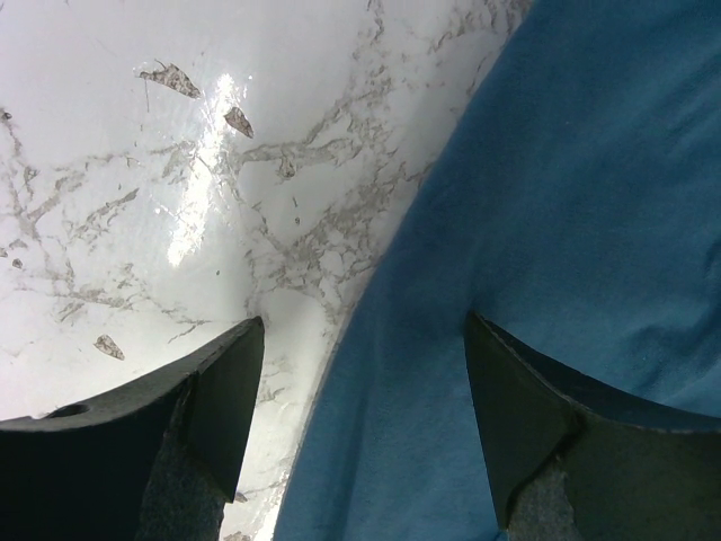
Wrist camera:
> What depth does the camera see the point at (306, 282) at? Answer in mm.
147 millimetres
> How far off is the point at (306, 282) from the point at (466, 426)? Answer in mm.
85 millimetres
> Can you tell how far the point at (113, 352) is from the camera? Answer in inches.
6.0 inches
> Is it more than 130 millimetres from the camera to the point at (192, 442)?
No
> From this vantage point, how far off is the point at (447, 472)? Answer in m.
0.178 metres
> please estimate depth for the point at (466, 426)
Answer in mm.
171 millimetres
